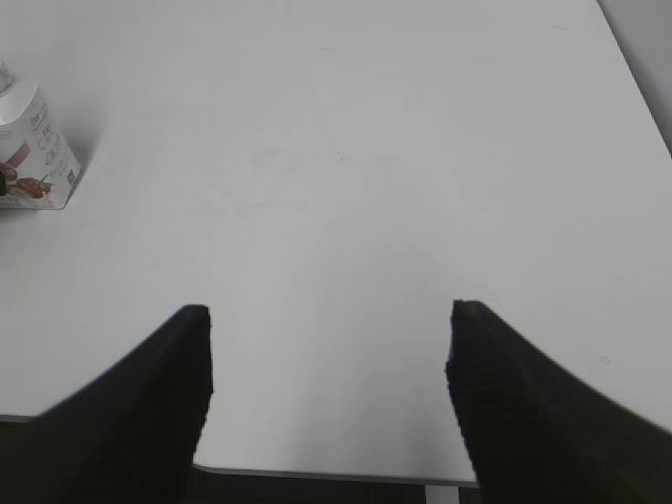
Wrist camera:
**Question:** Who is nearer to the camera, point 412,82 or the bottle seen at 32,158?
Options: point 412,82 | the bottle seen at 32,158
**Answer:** the bottle seen at 32,158

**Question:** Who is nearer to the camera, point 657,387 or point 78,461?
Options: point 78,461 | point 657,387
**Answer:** point 78,461

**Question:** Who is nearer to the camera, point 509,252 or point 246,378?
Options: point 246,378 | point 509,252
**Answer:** point 246,378

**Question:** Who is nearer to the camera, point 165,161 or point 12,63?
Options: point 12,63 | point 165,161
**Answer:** point 165,161

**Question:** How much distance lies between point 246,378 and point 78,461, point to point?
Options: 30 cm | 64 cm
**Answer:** 30 cm

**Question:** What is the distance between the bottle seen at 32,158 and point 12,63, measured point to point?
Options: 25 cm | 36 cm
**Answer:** 25 cm

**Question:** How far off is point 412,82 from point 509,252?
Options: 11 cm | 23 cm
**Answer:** 23 cm

